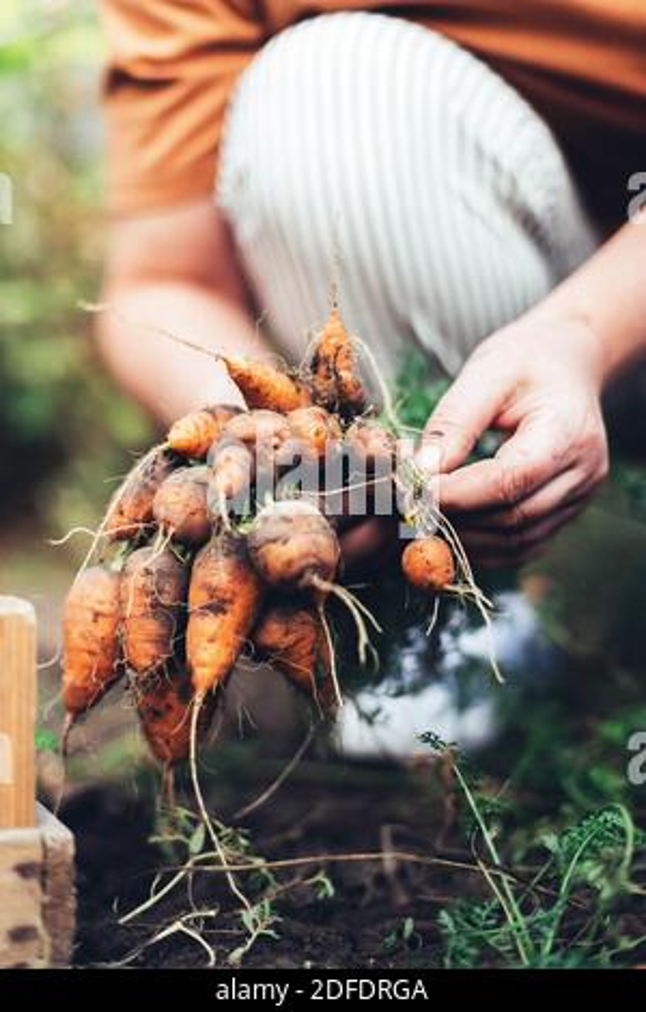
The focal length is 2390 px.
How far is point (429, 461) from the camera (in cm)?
138.2
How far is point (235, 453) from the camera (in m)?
1.339
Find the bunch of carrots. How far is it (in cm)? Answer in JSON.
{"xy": [235, 550], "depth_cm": 133.2}
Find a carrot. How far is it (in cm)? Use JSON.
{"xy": [220, 610], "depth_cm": 132.8}
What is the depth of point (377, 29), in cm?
170.6
